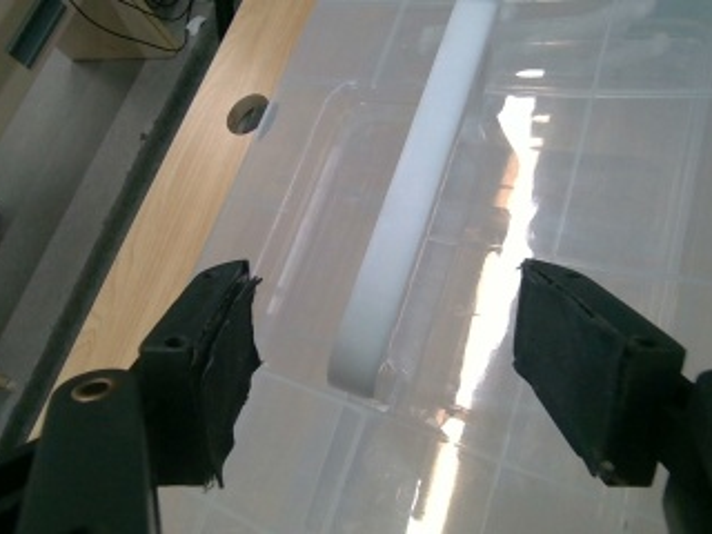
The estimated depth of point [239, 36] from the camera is 54cm.
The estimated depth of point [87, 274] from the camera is 136cm.
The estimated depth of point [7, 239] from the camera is 155cm.
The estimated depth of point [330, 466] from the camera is 33cm.
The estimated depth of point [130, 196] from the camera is 142cm.
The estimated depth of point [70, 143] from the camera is 163cm.
